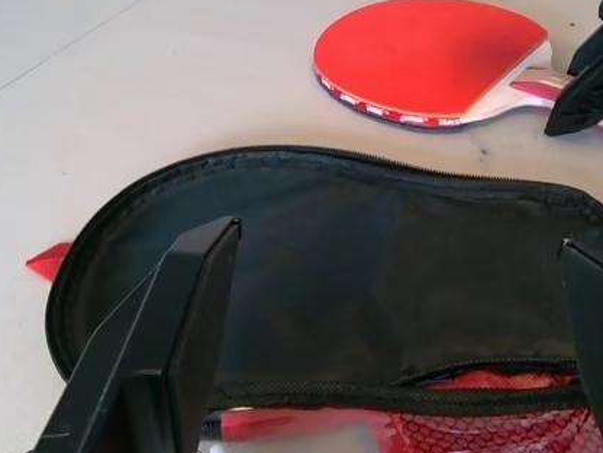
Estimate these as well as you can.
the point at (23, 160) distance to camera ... 38.0 centimeters.
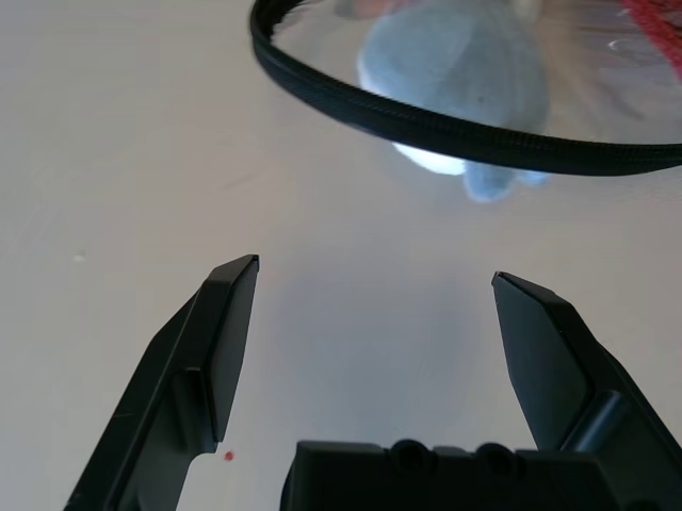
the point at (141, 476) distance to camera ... 6.4 centimeters.
